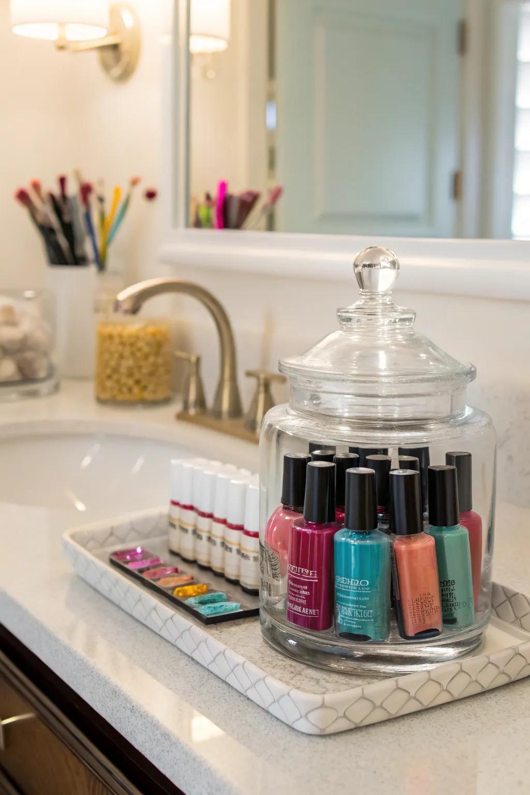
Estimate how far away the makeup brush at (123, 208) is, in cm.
161.5
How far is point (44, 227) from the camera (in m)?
1.634
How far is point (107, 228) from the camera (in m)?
1.620
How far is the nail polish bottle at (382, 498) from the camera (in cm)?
60.4
